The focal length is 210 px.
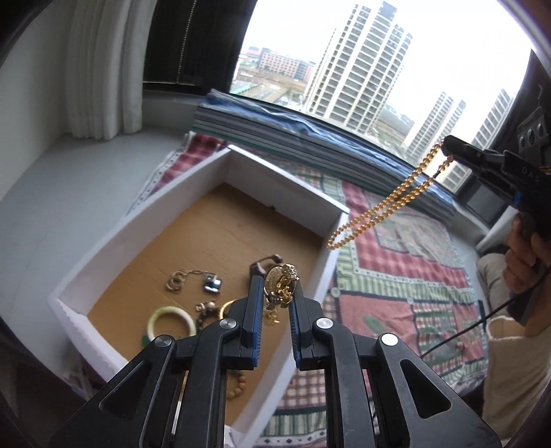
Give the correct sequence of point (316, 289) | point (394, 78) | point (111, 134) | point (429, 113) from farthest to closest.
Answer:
point (429, 113)
point (394, 78)
point (111, 134)
point (316, 289)

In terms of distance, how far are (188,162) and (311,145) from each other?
39.0cm

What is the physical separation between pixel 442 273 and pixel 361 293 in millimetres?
429

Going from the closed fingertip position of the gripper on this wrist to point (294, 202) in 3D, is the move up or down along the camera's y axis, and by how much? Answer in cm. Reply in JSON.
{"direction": "up", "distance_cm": 9.3}

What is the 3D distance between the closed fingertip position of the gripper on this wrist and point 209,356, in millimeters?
74

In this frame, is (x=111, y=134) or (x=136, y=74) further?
(x=111, y=134)

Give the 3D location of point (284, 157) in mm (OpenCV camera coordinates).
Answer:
(34, -234, 674)

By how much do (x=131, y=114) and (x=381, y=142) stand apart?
3.191 ft

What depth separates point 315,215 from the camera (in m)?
0.48

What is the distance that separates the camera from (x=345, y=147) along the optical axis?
65.9 cm

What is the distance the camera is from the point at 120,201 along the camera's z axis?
0.40 m

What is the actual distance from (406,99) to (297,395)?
3.263ft

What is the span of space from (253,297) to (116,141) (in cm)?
75.0

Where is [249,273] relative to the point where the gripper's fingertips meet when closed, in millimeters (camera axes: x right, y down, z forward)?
(-44, 47, 247)

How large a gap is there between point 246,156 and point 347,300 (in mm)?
383

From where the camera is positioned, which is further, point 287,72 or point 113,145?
point 287,72

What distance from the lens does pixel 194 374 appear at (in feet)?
0.17

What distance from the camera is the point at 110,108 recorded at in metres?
0.45

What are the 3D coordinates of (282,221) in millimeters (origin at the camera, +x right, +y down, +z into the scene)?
(20, -16, 500)

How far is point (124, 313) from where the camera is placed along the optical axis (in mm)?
262

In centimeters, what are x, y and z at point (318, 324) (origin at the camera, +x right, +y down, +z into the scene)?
(1.8, 3.9, 7.8)

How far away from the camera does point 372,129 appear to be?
738 mm

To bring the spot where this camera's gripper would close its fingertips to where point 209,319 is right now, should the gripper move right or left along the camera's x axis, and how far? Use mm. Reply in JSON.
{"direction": "left", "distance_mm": 103}

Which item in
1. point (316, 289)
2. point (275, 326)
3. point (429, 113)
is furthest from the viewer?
point (429, 113)

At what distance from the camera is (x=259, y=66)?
0.61 metres

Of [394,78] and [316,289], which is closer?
[316,289]

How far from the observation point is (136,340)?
0.24m
